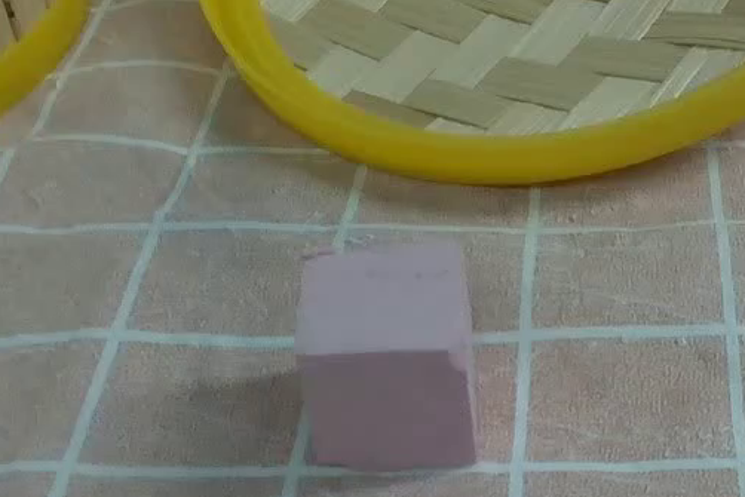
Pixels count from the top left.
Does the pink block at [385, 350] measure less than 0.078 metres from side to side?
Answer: Yes
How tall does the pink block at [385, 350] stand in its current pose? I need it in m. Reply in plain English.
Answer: Its top is 0.035 metres up.
